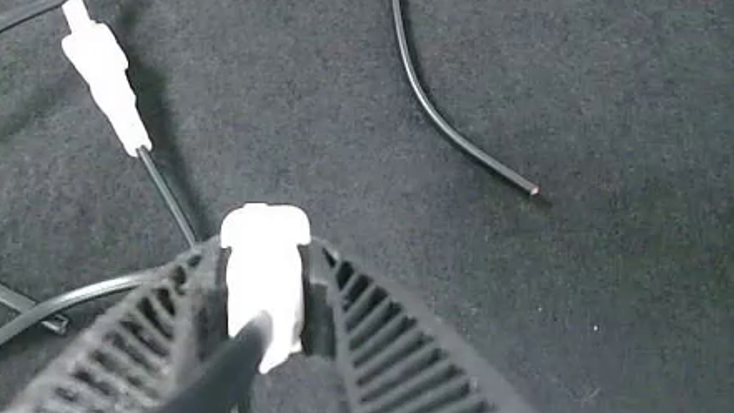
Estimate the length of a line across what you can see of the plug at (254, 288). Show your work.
Real span ≈ 1.3 cm
Endpoints: (227, 288), (302, 288)
Span in pixels = 302 − 227 = 75 px
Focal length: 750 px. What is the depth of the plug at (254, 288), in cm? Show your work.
Distance from the camera = focal length × real span ÷ span in pixels = 750 × 1.3 ÷ 75 = 13.0 cm
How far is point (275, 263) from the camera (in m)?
0.125
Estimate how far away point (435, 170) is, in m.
0.218
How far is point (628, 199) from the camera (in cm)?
20.9
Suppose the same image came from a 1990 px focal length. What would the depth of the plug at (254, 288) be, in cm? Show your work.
Distance from the camera = focal length × real span ÷ span in pixels = 1990 × 1.3 ÷ 75 = 34.5 cm
